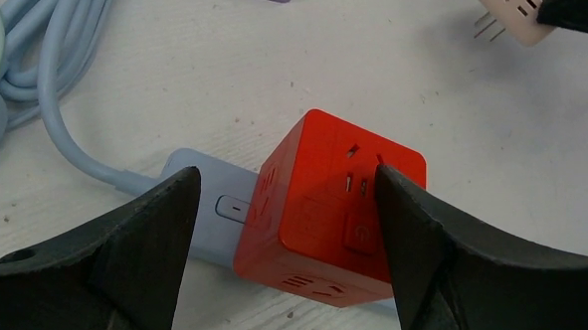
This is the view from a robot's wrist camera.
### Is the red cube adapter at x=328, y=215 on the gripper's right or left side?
right

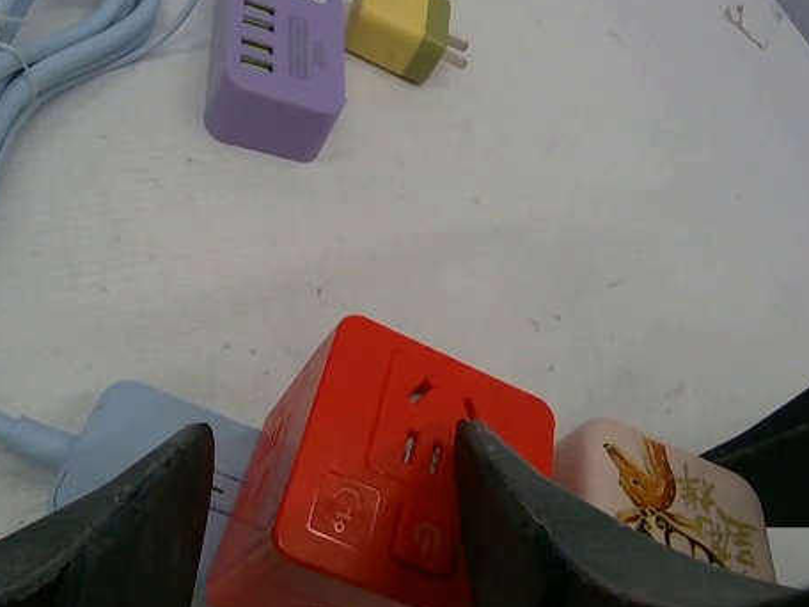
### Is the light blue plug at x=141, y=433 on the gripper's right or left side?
left

